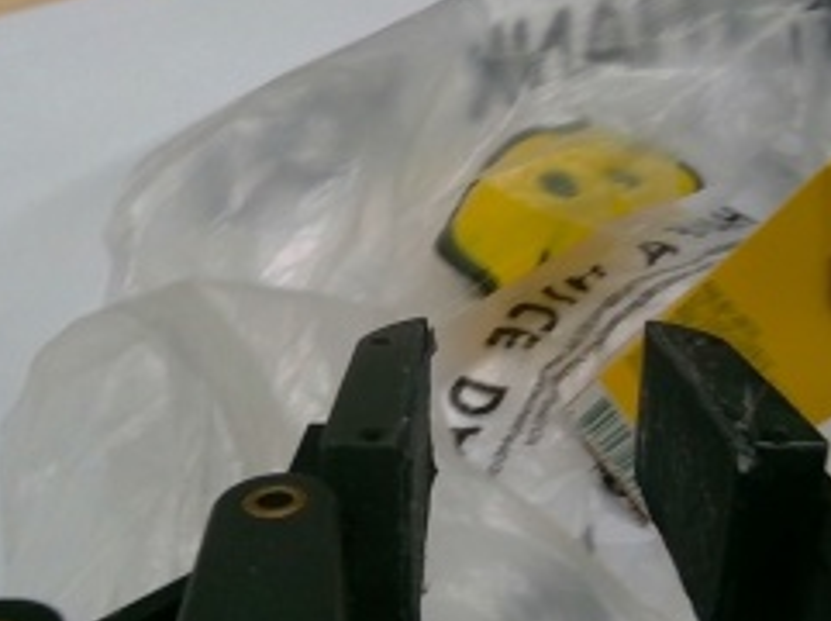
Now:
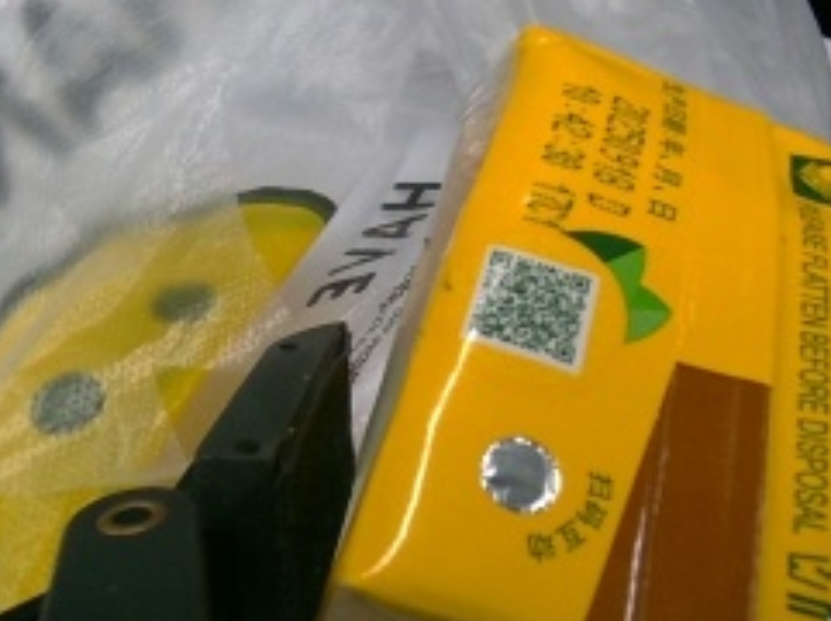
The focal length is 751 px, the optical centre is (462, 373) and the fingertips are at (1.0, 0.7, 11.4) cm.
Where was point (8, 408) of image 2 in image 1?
[527, 173]
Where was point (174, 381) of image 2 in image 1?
[617, 203]
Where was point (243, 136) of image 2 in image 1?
[671, 123]
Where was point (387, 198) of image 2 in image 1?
[718, 211]
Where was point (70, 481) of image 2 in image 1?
[561, 215]
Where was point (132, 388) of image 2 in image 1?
[595, 195]
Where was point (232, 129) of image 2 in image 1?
[667, 117]
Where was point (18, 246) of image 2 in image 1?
[534, 111]
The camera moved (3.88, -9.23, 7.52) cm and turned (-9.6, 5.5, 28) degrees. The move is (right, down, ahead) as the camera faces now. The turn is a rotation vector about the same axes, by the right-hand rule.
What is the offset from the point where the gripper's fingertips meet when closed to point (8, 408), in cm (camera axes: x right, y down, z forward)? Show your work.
Same point in image 1: (527, 173)
Lens distortion: small
Corrected for the turn = (527, 173) rotated by (9.6, -5.5, -28) degrees = (320, 45)
Parallax in y = 45 - 408 = -363 px
Pixels from centre = 45 - 373 = -328 px
Depth = (focal length * move down - pixels from centre * move ahead) / parallax = (751 * (-9.23) - (-328) * 7.52) / (-363) = (-6931.73 - (-2466.56)) / (-363) = -4465.17 / (-363) = 12.3 cm
Right of the camera = (x - centre x) * depth / focal length = (8 - 462) * 12.3 / 751 = -7.4 cm
Down from the camera = (y - centre y) * depth / focal length = (408 - 373) * 12.3 / 751 = 0.6 cm
Offset = (right, down, depth) - fingertips = (-7.4, 0.6, 12.3) - (1.0, 0.7, 11.4) = (-8.4, -0.1, 0.9) cm
Would the fingertips close on that exact spot? no
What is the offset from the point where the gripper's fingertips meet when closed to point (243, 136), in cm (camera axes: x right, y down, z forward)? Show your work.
Same point in image 1: (671, 123)
Lens distortion: small
Corrected for the turn = (671, 123) rotated by (9.6, -5.5, -28) degrees = (430, -75)
Parallax in y = -75 - 136 = -211 px
Pixels from centre = -75 - 373 = -448 px
Depth = (focal length * move down - pixels from centre * move ahead) / parallax = (751 * (-9.23) - (-448) * 7.52) / (-211) = (-6931.73 - (-3368.96)) / (-211) = -3562.77 / (-211) = 16.9 cm
Right of the camera = (x - centre x) * depth / focal length = (243 - 462) * 16.9 / 751 = -4.9 cm
Down from the camera = (y - centre y) * depth / focal length = (136 - 373) * 16.9 / 751 = -5.3 cm
Offset = (right, down, depth) - fingertips = (-4.9, -5.3, 16.9) - (1.0, 0.7, 11.4) = (-5.9, -6.0, 5.5) cm
Would the fingertips close on that exact spot? no
